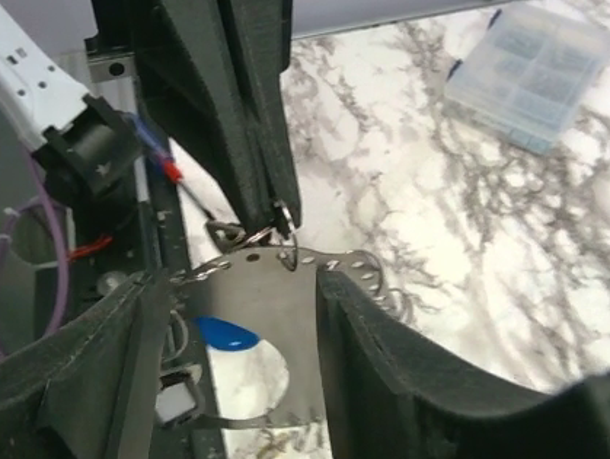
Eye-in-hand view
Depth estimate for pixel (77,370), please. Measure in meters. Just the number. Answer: 0.081
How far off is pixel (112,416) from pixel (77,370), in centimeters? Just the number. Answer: 2.0
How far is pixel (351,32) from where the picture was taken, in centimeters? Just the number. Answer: 77.6
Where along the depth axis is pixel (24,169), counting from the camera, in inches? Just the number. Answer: 24.9
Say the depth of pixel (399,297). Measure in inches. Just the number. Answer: 21.8
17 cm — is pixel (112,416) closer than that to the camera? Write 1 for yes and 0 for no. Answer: 1
